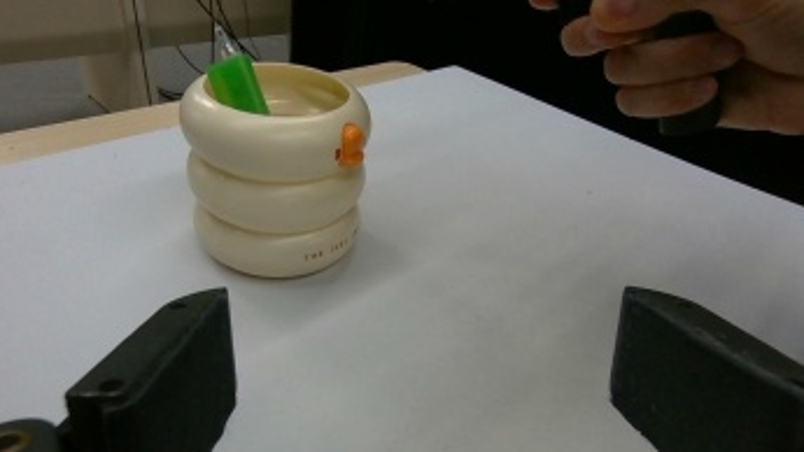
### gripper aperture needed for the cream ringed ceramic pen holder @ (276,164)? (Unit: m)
about 0.095 m

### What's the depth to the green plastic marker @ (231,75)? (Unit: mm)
about 267 mm

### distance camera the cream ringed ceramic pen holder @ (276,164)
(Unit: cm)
about 24.7 cm

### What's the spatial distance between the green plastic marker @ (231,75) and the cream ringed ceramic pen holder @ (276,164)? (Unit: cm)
about 6.2 cm

